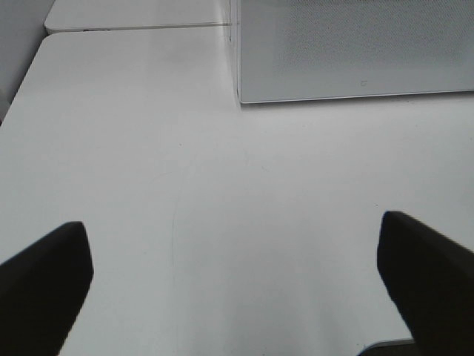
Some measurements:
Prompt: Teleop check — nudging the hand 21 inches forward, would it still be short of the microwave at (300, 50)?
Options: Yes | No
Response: No

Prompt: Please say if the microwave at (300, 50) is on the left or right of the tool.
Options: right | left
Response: right

